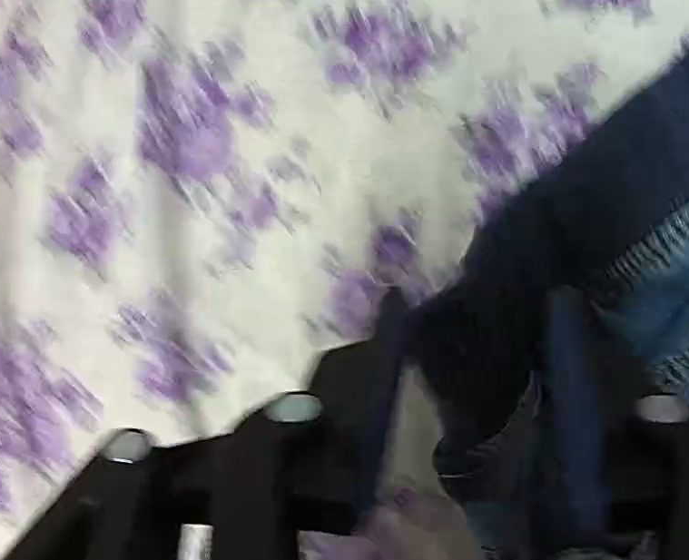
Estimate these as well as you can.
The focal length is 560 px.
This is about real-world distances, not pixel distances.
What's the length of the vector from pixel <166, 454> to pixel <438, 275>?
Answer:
approx 0.139 m
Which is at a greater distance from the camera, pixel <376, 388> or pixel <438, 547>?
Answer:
That would be pixel <438, 547>.
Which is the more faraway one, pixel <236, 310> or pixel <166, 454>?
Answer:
pixel <236, 310>
